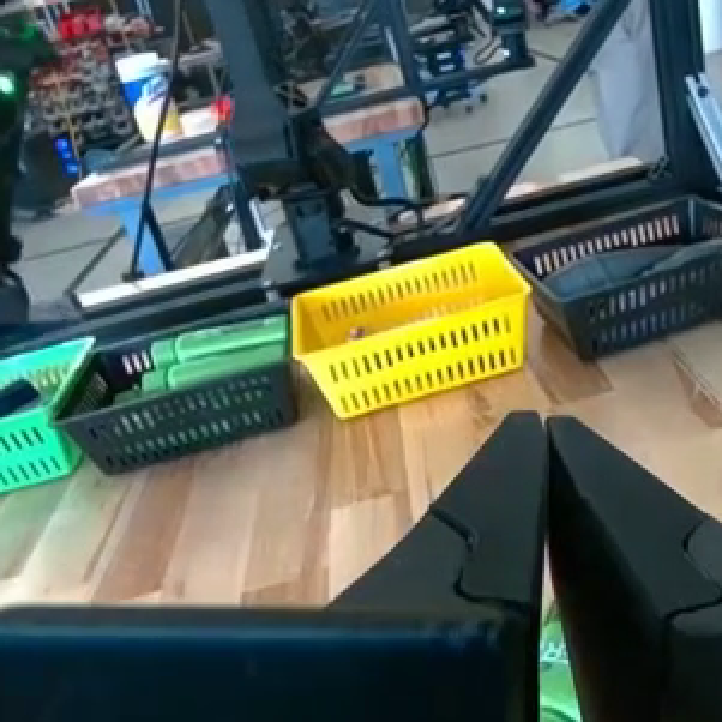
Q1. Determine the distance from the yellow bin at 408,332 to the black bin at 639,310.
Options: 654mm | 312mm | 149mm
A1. 149mm

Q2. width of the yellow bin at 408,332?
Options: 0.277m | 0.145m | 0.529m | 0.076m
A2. 0.145m

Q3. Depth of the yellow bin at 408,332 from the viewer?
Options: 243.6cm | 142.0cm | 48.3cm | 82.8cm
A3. 48.3cm

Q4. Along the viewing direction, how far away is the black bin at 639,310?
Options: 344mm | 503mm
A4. 503mm

